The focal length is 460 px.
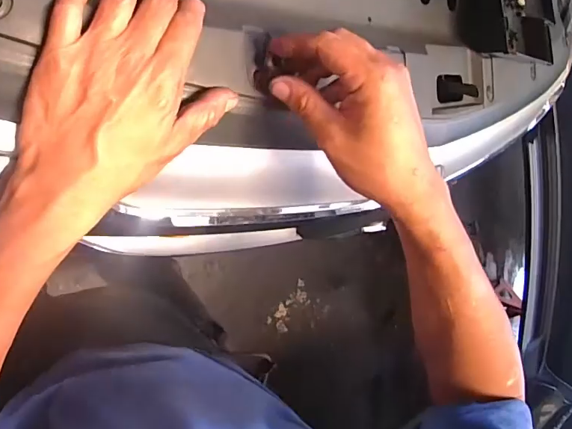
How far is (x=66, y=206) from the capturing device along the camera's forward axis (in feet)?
0.725

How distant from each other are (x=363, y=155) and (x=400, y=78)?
53 millimetres

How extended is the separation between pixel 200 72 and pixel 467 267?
22.8 cm

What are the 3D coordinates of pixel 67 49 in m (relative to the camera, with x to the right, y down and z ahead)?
(-0.112, -0.088, 0.211)

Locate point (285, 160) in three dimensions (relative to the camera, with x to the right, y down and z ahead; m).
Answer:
(0.000, -0.050, 0.427)

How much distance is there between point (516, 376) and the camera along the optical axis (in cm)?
33.5

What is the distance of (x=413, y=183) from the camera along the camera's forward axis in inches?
11.37

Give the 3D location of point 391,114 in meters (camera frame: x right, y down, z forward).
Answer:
(0.066, -0.058, 0.270)

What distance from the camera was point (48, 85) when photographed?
0.211 m

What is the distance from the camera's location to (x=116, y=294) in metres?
0.616

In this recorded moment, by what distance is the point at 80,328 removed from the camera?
1.715 ft

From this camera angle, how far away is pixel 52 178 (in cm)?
22.0

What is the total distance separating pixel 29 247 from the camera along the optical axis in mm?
215

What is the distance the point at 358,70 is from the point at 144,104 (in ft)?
0.419

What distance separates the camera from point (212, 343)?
550mm
